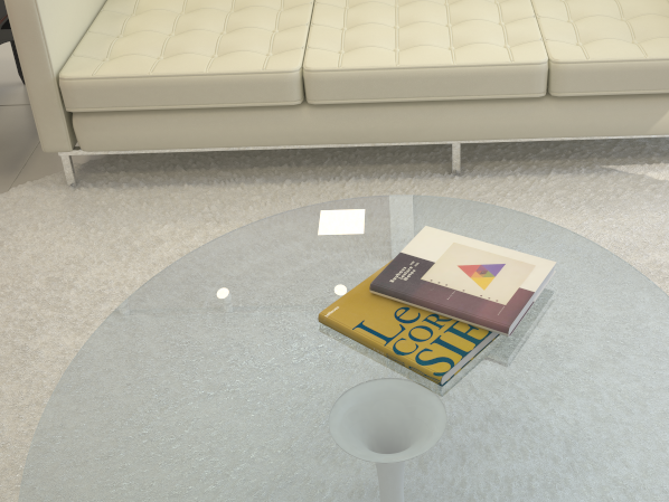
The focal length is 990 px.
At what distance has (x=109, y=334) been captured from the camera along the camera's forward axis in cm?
213

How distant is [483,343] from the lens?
6.55ft

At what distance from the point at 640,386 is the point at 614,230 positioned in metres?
1.20

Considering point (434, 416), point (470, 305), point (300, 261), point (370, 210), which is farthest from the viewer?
point (370, 210)

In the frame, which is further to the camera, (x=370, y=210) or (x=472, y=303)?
(x=370, y=210)

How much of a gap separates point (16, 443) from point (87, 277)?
0.67 m

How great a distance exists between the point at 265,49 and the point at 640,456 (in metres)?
2.01

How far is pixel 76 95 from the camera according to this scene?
10.5 feet

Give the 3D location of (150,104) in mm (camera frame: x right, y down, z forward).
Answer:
(-590, -472, 3197)

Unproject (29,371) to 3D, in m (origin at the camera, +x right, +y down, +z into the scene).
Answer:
(-0.79, 0.31, 2.66)

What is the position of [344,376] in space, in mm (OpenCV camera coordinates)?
(20, 245, 1968)

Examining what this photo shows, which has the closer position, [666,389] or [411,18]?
[666,389]

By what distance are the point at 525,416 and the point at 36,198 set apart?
2120mm

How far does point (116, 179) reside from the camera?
3.48 m

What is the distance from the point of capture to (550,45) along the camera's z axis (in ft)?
10.3

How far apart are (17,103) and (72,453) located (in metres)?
2.55

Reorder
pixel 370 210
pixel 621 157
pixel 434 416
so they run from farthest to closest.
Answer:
pixel 621 157, pixel 370 210, pixel 434 416

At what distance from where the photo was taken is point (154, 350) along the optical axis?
6.81 ft

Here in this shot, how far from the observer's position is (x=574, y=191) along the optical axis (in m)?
3.21

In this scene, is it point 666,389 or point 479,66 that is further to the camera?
point 479,66

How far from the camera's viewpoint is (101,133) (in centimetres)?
328

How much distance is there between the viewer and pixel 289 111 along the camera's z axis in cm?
321

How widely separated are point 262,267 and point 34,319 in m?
0.90
